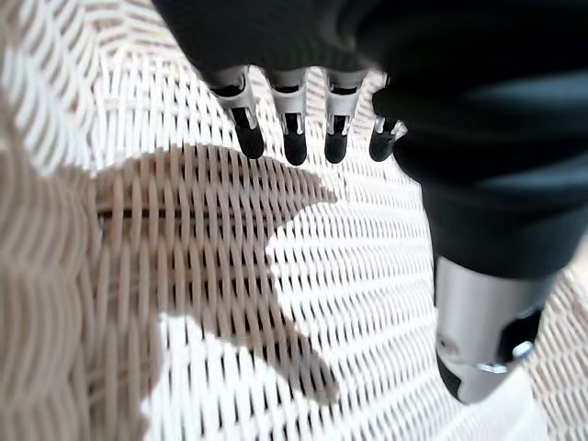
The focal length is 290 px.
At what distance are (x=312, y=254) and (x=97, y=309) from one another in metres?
0.10

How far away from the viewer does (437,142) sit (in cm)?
5.4

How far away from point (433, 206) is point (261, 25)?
2.19 inches

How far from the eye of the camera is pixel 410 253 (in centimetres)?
22.7

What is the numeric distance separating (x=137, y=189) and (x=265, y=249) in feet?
0.21

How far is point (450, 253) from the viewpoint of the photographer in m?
0.07

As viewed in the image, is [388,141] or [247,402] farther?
[388,141]

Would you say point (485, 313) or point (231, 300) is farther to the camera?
point (231, 300)

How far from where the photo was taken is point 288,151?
155 mm

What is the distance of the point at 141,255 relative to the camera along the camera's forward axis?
0.378 feet

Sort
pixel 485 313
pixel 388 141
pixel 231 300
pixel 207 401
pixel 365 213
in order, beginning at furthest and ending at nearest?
pixel 365 213, pixel 388 141, pixel 231 300, pixel 207 401, pixel 485 313

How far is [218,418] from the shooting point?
0.11 meters

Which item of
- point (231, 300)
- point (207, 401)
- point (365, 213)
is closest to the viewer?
point (207, 401)

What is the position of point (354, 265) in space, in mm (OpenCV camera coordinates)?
(35, 18, 185)

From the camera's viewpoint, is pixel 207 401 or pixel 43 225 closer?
pixel 43 225

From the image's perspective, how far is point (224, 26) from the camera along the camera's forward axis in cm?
6.7

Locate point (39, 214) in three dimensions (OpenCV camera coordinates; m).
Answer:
(-0.075, -0.006, 0.083)

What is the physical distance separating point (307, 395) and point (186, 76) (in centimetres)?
18.4

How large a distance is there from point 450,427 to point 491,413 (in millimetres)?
54

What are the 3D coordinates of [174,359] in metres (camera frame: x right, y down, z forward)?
(-0.047, 0.045, 0.106)

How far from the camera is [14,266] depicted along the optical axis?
0.235 ft

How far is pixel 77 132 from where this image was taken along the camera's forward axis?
111 mm

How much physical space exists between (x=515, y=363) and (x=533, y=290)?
0.085 ft
